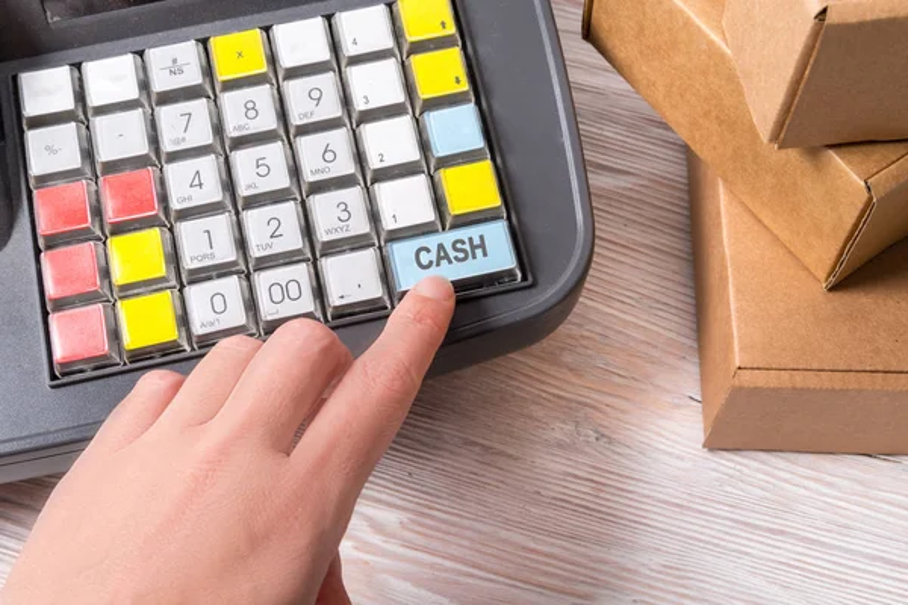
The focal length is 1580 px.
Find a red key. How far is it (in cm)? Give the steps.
Position in the image: (83, 339)
Endpoints: (53, 359), (112, 319)
Size in pixels = sqrt((112 - 53)^2 + (359 - 319)^2) = 71 px
Physical size: about 1.9 cm
Distance from the camera = focal length * physical size / size in pixels = 1580 * 1.9 / 71 = 42.3 cm
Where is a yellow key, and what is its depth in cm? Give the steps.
Position in the image: (150, 324)
Endpoints: (120, 333), (179, 313)
Size in pixels = sqrt((179 - 120)^2 + (333 - 313)^2) = 62 px
Physical size: about 1.7 cm
Distance from the camera = focal length * physical size / size in pixels = 1580 * 1.7 / 62 = 43.3 cm
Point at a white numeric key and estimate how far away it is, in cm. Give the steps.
Position in the image: (354, 283)
Endpoints: (350, 253), (359, 313)
Size in pixels = sqrt((359 - 350)^2 + (313 - 253)^2) = 61 px
Physical size: about 1.7 cm
Distance from the camera = focal length * physical size / size in pixels = 1580 * 1.7 / 61 = 44.0 cm
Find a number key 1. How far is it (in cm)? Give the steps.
Position in the image: (208, 247)
Endpoints: (202, 218), (214, 276)
Size in pixels = sqrt((214 - 202)^2 + (276 - 218)^2) = 59 px
Physical size: about 1.6 cm
Distance from the camera = focal length * physical size / size in pixels = 1580 * 1.6 / 59 = 42.8 cm
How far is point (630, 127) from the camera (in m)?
0.510
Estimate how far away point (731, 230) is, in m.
0.453
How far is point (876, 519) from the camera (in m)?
0.467
